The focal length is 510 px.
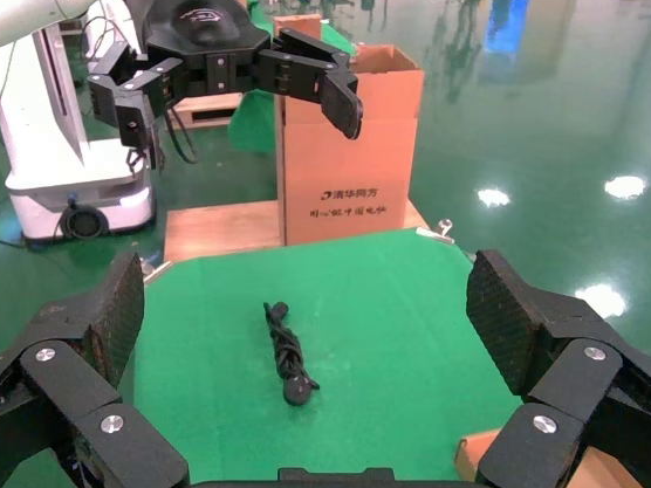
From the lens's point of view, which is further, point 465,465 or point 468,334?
point 468,334

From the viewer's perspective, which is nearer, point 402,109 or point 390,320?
point 390,320

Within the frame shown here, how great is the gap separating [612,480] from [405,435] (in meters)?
0.225

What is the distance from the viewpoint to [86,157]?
2.303 m

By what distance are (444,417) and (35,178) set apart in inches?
83.58

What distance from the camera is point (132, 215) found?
233.4 centimetres

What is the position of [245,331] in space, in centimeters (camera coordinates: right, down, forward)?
(-12.8, 13.8, 79.5)

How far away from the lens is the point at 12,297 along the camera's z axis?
201.4 cm

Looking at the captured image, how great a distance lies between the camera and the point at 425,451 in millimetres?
632

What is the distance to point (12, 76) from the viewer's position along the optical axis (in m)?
1.922

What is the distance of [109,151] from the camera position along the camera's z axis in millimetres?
2377

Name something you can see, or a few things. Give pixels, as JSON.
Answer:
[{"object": "power cord", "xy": [290, 354]}]

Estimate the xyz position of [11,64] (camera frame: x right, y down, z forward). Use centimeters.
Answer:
(-124.7, -71.2, 189.8)

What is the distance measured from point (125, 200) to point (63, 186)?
275mm

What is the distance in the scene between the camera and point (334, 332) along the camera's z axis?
2.611 feet

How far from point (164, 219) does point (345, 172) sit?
122.0cm

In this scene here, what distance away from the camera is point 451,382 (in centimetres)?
72.0

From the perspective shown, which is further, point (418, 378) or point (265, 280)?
point (265, 280)
